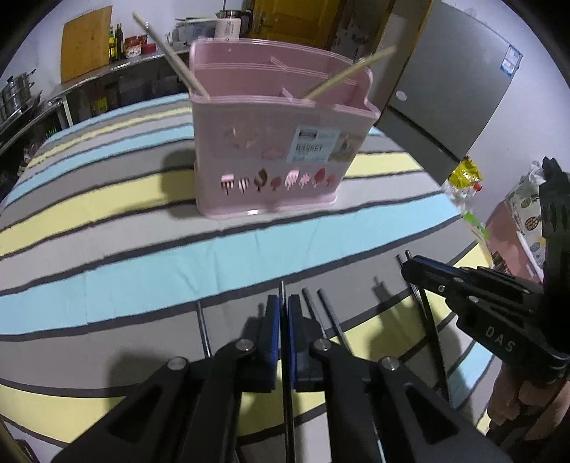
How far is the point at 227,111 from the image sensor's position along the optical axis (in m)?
0.110

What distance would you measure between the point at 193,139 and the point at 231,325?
229 millimetres

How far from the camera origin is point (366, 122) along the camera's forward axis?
14.5 centimetres

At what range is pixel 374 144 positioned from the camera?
326 millimetres

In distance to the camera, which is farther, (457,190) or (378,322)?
(457,190)

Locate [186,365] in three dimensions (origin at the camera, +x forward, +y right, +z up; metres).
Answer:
(0.065, -0.035, -0.044)

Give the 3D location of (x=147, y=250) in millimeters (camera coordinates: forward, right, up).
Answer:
(155, -110, -5)

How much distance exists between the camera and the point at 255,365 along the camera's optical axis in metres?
0.072

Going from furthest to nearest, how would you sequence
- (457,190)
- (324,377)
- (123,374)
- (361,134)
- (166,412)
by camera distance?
1. (457,190)
2. (361,134)
3. (123,374)
4. (324,377)
5. (166,412)

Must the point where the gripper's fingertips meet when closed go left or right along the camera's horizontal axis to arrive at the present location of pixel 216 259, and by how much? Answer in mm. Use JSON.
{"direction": "left", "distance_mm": 51}

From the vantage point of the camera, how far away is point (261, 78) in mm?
132

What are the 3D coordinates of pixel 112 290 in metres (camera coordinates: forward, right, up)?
(0.130, -0.133, -0.035)

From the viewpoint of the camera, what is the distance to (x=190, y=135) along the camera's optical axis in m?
0.245

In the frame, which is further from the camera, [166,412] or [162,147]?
[162,147]

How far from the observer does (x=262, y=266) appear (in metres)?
0.170

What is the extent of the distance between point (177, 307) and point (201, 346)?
3.3cm

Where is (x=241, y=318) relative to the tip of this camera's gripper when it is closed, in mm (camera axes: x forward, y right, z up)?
(15, -28, -17)

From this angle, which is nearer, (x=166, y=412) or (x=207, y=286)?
(x=166, y=412)

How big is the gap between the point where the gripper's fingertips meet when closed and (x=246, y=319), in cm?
3.4

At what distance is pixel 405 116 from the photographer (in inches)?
33.36

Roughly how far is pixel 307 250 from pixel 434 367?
17.1 cm

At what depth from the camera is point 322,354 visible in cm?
7.2

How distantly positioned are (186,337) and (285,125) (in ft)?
0.519

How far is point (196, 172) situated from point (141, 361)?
18.5 centimetres

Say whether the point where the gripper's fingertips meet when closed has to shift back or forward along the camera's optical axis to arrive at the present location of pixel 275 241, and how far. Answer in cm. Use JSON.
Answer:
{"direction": "forward", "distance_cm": 5.3}

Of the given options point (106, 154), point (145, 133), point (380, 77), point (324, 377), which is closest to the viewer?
point (324, 377)

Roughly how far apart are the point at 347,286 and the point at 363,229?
0.069 m
